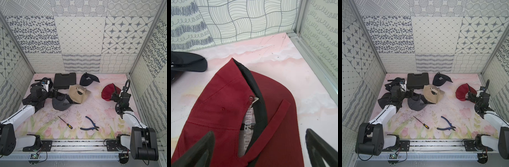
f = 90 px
Question: In this image, how far are the gripper's fingertips from the metal buckle seen at (254,98), in millimeters? Number only.
Answer: 106

Question: Are my finger tips less than 80 mm off from the red cap seen at (224,110)? True or false?
Answer: False

Question: Is the red strap seen at (270,124) left or right of the gripper, and by how much, in millimeters? Number only. Use signs: + is right.
Answer: 22

Question: find the forward offset of the red strap seen at (270,124) from the fingertips along the gripper's axis
(Unit: millimeters) Number only.
Answer: 64

